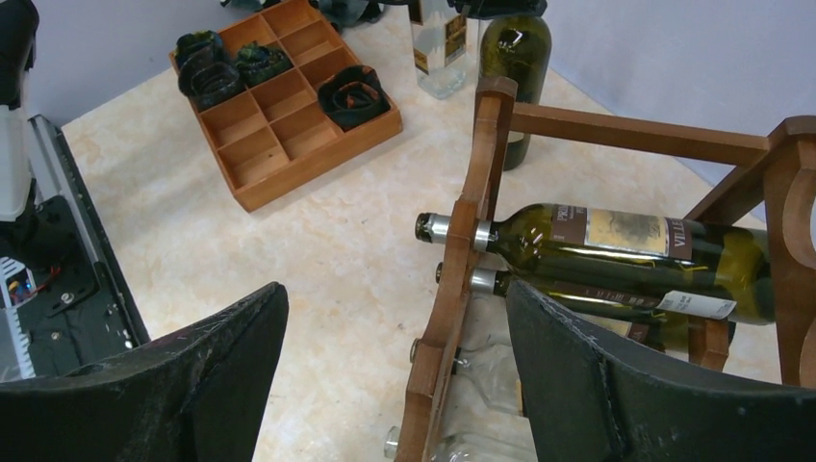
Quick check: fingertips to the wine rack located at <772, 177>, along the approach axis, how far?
13 centimetres
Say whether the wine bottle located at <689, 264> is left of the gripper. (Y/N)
N
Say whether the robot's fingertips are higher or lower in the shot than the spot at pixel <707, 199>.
lower
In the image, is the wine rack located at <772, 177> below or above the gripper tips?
above
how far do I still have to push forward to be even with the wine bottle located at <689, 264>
10 centimetres
